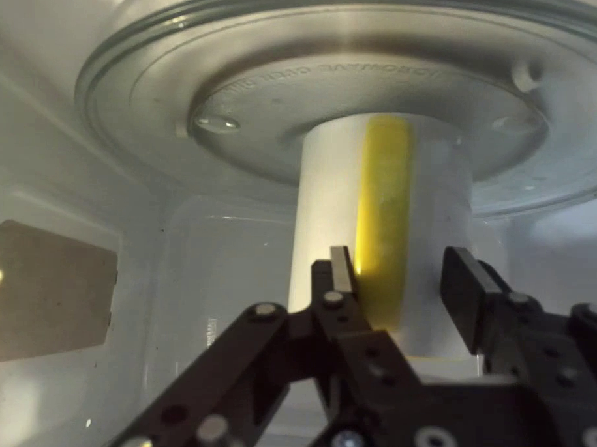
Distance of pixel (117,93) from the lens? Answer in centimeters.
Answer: 18.4
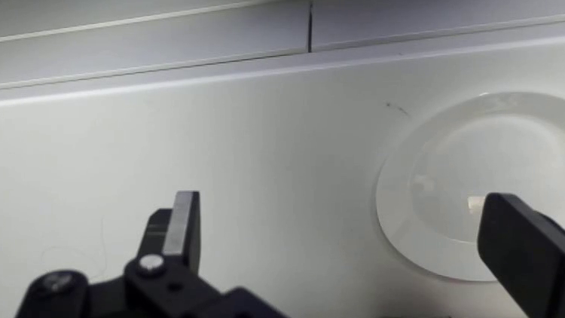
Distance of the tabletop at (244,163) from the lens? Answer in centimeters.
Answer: 46.4
